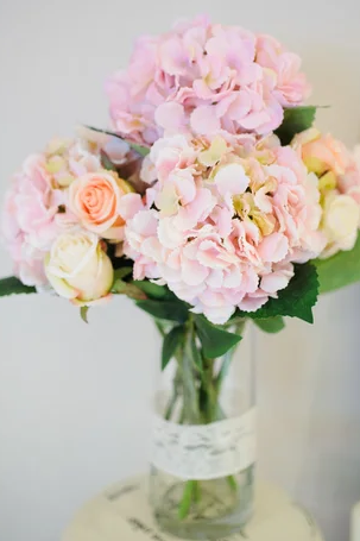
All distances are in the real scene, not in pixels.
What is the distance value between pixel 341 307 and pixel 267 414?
24cm

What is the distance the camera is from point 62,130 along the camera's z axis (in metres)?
1.00

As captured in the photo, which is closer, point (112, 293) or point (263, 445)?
point (112, 293)

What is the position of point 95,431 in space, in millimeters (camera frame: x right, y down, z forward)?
(-153, 291, 1073)

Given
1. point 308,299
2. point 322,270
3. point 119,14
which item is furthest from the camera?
point 119,14

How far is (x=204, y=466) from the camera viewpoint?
80 centimetres

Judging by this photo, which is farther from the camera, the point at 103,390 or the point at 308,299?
the point at 103,390

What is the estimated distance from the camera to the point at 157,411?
87cm

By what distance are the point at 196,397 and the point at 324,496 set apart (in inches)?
17.7

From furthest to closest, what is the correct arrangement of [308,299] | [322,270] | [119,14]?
[119,14] > [322,270] > [308,299]

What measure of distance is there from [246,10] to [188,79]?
0.40 meters

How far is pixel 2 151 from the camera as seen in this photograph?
3.27ft

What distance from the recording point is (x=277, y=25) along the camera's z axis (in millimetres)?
991

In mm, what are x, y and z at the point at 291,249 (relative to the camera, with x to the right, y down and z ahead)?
(125, -24, 639)

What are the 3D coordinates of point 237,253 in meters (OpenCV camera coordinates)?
(0.06, -0.02, 0.61)

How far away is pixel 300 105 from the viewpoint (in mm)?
726

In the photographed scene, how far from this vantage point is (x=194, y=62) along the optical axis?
68 cm

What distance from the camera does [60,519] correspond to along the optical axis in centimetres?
109

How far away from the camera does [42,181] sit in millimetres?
705

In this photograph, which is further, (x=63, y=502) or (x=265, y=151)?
(x=63, y=502)

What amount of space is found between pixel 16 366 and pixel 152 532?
37cm

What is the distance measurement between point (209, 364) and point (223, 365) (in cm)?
2

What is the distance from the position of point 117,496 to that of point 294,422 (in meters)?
0.35
